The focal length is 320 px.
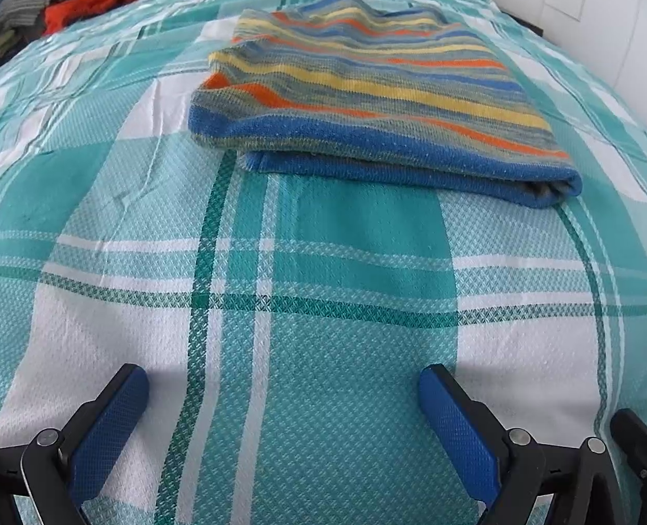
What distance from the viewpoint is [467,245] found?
0.389 feet

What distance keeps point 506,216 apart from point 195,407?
0.146 metres

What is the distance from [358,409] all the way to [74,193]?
164 millimetres

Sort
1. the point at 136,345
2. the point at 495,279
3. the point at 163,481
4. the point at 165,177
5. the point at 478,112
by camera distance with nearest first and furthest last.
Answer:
the point at 163,481, the point at 136,345, the point at 495,279, the point at 165,177, the point at 478,112

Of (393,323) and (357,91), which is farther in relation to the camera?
(357,91)

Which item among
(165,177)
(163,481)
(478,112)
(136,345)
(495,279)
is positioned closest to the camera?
(163,481)

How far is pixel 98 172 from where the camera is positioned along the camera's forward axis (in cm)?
13.5

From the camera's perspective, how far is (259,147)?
0.132m

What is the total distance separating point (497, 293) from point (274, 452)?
0.308ft

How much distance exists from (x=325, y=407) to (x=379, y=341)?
27mm

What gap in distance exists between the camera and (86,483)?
1.78 inches

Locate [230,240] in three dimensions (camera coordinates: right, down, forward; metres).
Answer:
(-0.033, -0.008, 0.111)

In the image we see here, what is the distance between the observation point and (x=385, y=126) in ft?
0.441

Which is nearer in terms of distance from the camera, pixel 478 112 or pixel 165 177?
pixel 165 177

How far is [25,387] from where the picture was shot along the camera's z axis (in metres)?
0.071

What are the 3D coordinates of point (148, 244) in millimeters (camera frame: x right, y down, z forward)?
(-66, -7, 109)

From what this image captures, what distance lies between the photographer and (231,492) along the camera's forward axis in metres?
0.068

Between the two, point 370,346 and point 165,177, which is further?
point 165,177

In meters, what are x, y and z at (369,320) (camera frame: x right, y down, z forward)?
(0.015, 0.018, 0.100)

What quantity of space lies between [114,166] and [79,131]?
7.1 centimetres

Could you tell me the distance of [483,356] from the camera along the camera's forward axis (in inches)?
3.75

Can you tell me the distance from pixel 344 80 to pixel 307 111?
0.152 feet

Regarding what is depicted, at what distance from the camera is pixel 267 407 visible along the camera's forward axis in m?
0.081
